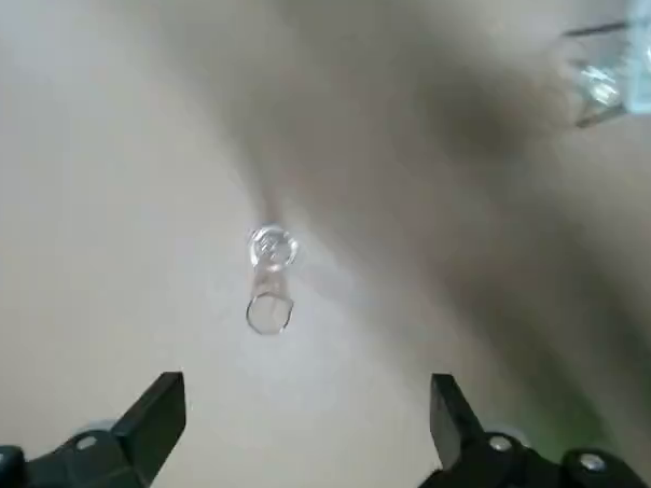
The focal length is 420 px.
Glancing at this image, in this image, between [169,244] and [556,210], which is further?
[556,210]

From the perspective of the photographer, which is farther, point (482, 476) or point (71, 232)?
point (71, 232)

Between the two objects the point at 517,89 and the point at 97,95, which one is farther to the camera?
the point at 517,89

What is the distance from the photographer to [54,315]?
1.654 ft

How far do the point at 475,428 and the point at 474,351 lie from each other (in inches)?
20.24

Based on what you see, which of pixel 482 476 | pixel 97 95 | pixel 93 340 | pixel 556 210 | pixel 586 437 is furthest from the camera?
pixel 586 437

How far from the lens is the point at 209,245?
512 millimetres

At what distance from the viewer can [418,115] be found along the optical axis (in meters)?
0.52

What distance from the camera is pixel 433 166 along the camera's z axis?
529 millimetres

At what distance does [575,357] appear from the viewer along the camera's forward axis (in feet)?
1.97

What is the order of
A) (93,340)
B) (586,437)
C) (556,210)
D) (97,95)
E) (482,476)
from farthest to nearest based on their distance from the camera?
(586,437)
(556,210)
(93,340)
(97,95)
(482,476)

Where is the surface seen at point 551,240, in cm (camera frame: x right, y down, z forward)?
(31.0, -0.4, 56.6)

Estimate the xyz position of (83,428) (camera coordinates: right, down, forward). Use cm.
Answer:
(-30.7, 23.5, 53.2)

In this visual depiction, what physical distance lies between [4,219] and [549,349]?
721mm

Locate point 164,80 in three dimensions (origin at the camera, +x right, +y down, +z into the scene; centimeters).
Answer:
(-18.2, -18.6, 47.4)

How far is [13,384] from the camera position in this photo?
0.51 metres

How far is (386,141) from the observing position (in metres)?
0.52

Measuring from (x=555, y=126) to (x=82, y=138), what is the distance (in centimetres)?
58.1

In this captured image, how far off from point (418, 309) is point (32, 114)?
0.51m

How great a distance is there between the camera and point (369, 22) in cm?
48.9

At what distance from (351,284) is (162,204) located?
0.829 feet

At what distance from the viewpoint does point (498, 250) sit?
0.56 meters

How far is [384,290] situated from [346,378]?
132 millimetres
